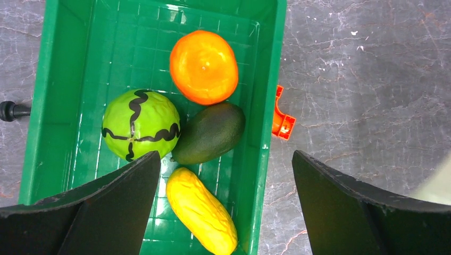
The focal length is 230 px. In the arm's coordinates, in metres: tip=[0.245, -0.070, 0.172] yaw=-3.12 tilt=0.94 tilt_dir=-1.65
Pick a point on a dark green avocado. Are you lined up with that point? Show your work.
Dark green avocado: pixel (208, 133)
Spot straight below the gripper: (213, 149)
Error right in the image ~ -0.005 m
Error up in the image ~ 0.018 m
Image right, in the arm's axes = (cos(yaw), sin(yaw)) = (cos(-3.12), sin(-3.12)) = (-1.000, -0.022)
Image up, in the arm's axes = (-sin(yaw), cos(yaw)) = (0.022, -1.000)
Move = error right * image right + error up * image up = -0.005 * (-1.000, -0.022) + 0.018 * (0.022, -1.000) = (0.005, -0.018) m
Goal = tip + move = (0.245, -0.070) + (0.005, -0.018) = (0.250, -0.088) m
Length of the move = sqrt(0.005**2 + (-0.018)**2) = 0.019 m
Lined up (within 0.02 m)? 0.019 < 0.02, so yes
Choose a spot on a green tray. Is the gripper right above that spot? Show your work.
Green tray: pixel (64, 79)
Spot straight below the gripper: (213, 149)
Error right in the image ~ -0.161 m
Error up in the image ~ 0.076 m
Image right, in the arm's axes = (cos(yaw), sin(yaw)) = (cos(-3.12), sin(-3.12)) = (-1.000, -0.022)
Image up, in the arm's axes = (-sin(yaw), cos(yaw)) = (0.022, -1.000)
Move = error right * image right + error up * image up = -0.161 * (-1.000, -0.022) + 0.076 * (0.022, -1.000) = (0.163, -0.072) m
Goal = tip + move = (0.245, -0.070) + (0.163, -0.072) = (0.408, -0.142) m
Length of the move = sqrt(0.163**2 + (-0.072)**2) = 0.178 m
Lined up (within 0.02 m)? 0.178 >= 0.02, so no
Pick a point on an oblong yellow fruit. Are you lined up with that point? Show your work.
Oblong yellow fruit: pixel (200, 211)
Spot straight below the gripper: (213, 149)
Error right in the image ~ -0.013 m
Error up in the image ~ -0.071 m
Image right, in the arm's axes = (cos(yaw), sin(yaw)) = (cos(-3.12), sin(-3.12)) = (-1.000, -0.022)
Image up, in the arm's axes = (-sin(yaw), cos(yaw)) = (0.022, -1.000)
Move = error right * image right + error up * image up = -0.013 * (-1.000, -0.022) + (-0.071) * (0.022, -1.000) = (0.011, 0.071) m
Goal = tip + move = (0.245, -0.070) + (0.011, 0.071) = (0.256, 0.001) m
Length of the move = sqrt(0.011**2 + 0.071**2) = 0.072 m
Lined up (within 0.02 m)? 0.072 >= 0.02, so no
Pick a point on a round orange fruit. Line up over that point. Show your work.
Round orange fruit: pixel (203, 66)
Spot straight below the gripper: (213, 149)
Error right in the image ~ -0.011 m
Error up in the image ~ 0.090 m
Image right, in the arm's axes = (cos(yaw), sin(yaw)) = (cos(-3.12), sin(-3.12)) = (-1.000, -0.022)
Image up, in the arm's axes = (-sin(yaw), cos(yaw)) = (0.022, -1.000)
Move = error right * image right + error up * image up = -0.011 * (-1.000, -0.022) + 0.090 * (0.022, -1.000) = (0.013, -0.090) m
Goal = tip + move = (0.245, -0.070) + (0.013, -0.090) = (0.258, -0.160) m
Length of the move = sqrt(0.013**2 + (-0.090)**2) = 0.091 m
Already lined up (within 0.02 m)? 0.091 >= 0.02, so no
